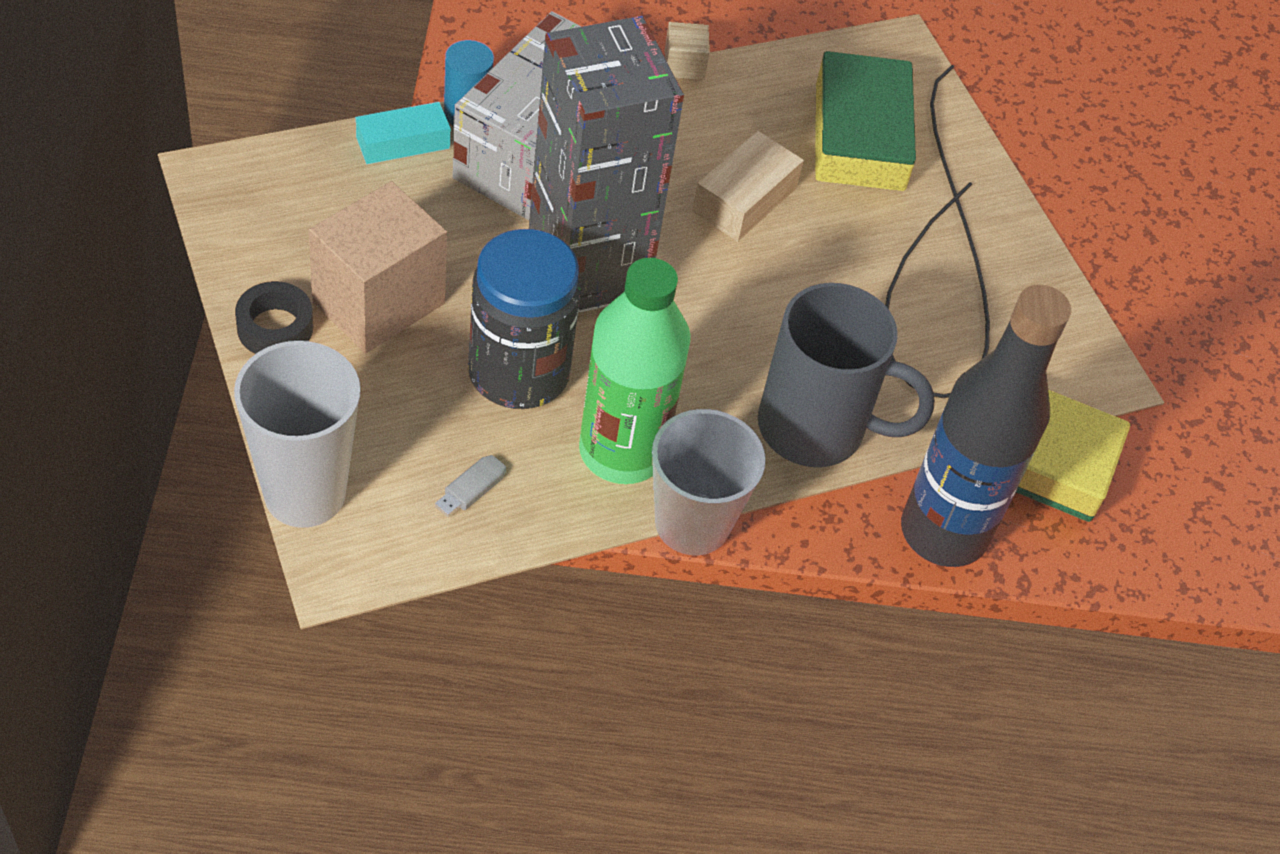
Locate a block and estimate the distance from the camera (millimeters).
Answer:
(402, 133), 1345 millimeters

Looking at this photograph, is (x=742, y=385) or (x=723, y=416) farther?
(x=742, y=385)

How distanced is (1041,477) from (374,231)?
464 mm

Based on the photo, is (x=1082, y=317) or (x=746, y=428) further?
(x=1082, y=317)

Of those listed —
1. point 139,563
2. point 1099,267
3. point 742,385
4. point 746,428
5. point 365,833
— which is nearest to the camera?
point 746,428

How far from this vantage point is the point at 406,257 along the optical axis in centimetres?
120.8

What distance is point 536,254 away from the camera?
1.172m

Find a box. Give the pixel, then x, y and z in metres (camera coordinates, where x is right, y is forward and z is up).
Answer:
(604,149), at (-0.022, 1.163, 0.173)

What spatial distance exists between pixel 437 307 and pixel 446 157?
142 mm

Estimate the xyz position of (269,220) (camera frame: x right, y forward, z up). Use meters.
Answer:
(-0.260, 1.312, 0.145)

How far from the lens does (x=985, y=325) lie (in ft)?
4.340

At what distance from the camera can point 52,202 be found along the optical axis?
149.7 cm

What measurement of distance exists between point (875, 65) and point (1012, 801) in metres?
0.849

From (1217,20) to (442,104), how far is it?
0.651 m

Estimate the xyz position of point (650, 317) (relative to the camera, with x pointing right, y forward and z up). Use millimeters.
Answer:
(6, 1098, 64)

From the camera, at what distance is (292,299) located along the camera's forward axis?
1251 mm

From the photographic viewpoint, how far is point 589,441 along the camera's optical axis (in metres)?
1.197

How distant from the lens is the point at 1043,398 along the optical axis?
1.086 meters

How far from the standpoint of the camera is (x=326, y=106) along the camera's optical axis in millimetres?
2380
